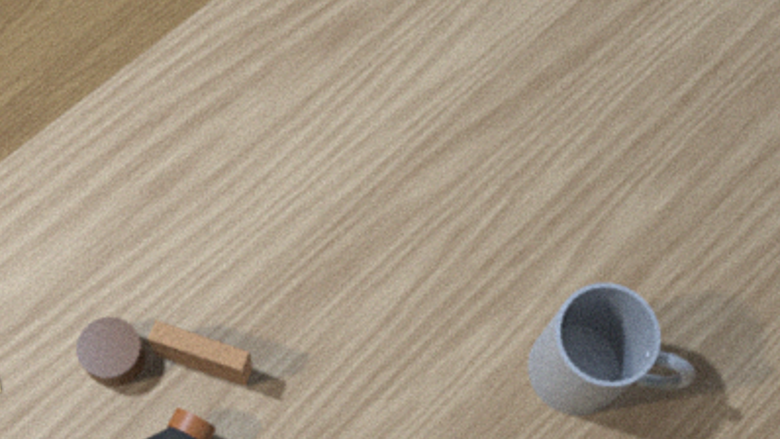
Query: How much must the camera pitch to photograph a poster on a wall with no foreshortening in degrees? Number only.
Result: 69
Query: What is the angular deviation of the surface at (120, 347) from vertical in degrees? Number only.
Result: 90
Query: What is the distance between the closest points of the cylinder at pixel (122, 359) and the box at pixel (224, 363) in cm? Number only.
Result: 0.7
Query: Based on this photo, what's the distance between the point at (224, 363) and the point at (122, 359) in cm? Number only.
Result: 7.2
